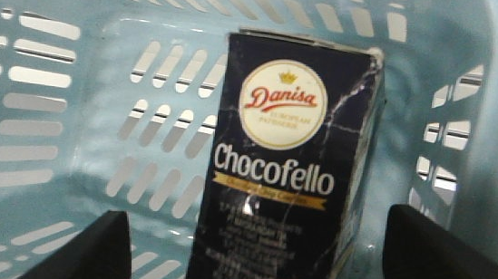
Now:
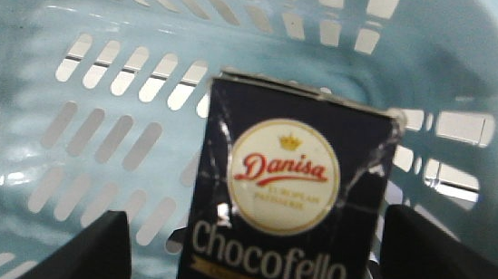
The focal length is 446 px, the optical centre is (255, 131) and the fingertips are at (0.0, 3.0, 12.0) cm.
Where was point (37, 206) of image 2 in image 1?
[113, 191]
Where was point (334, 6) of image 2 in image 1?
out of view
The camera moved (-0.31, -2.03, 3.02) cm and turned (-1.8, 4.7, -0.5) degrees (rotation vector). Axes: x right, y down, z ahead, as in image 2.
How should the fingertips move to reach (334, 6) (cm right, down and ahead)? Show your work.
In image 1: out of view, so can't triangulate
Depth by eye ~ 15.4 cm
Right of the camera = (x - centre x) * depth / focal length = (334 - 255) * 15.4 / 446 = 2.7 cm
Down from the camera = (y - centre y) * depth / focal length = (6 - 131) * 15.4 / 446 = -4.3 cm
Offset = (right, down, depth) - fingertips = (2.7, -4.3, 15.4) - (0.0, 3.0, 12.0) = (2.7, -7.3, 3.4) cm
Between the fingers? no
